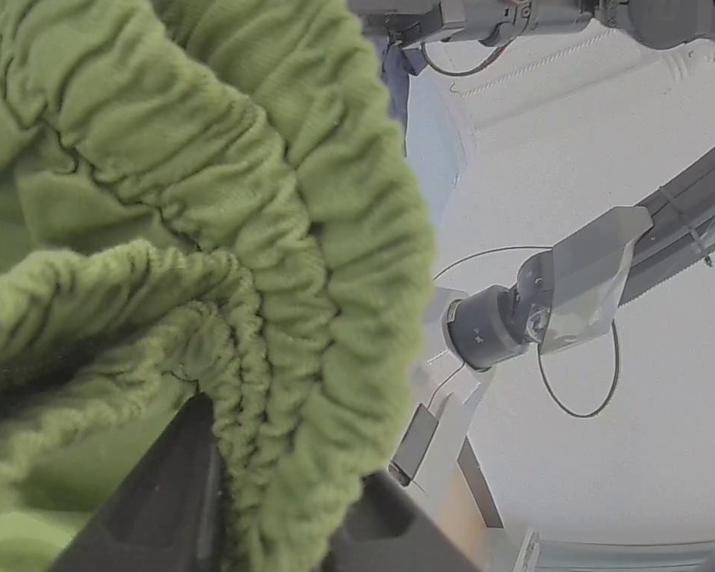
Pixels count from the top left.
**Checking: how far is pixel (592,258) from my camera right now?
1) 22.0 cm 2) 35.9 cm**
2)

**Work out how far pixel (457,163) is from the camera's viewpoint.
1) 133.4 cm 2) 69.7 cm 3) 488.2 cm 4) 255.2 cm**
2)

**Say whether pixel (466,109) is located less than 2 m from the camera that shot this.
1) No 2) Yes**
2)

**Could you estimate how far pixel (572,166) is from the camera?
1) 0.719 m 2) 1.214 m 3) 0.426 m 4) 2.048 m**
1)

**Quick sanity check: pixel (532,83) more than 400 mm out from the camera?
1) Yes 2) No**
1)

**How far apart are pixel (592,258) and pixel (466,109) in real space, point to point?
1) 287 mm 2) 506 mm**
2)

